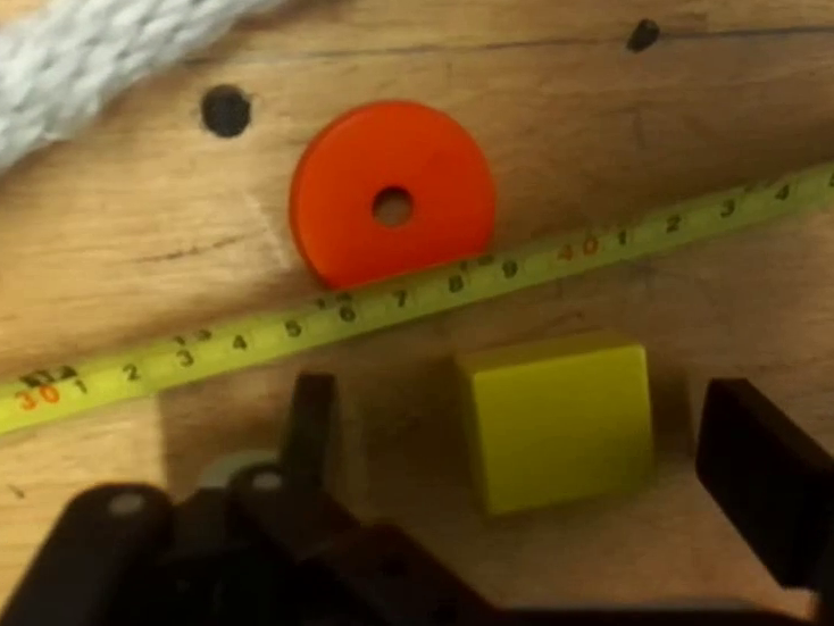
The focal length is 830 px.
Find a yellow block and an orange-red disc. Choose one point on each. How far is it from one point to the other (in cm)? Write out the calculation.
Yellow block: pixel (561, 427), depth ~ 14.8 cm
Orange-red disc: pixel (351, 195), depth ~ 14.4 cm
Offset across the image ~ 5.5 cm
Depth offset = 14.8 - 14.4 = 0.4 cm
Distance = sqrt(offset across the image**2 + depth offset**2) = sqrt(5.5**2 + 0.4**2) = 5.5 cm
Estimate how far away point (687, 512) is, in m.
0.172
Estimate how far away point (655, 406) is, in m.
0.167
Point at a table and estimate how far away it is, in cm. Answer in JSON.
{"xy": [127, 223], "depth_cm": 15.4}
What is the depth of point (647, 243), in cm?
14.8
